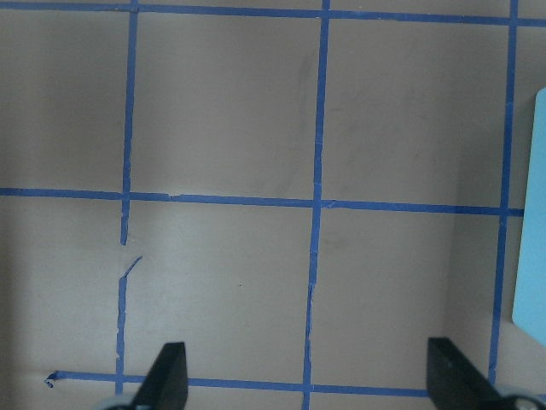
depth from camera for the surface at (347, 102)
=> Around 50 centimeters.
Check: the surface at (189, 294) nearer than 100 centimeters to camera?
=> Yes.
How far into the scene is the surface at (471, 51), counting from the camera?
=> Around 50 centimeters.
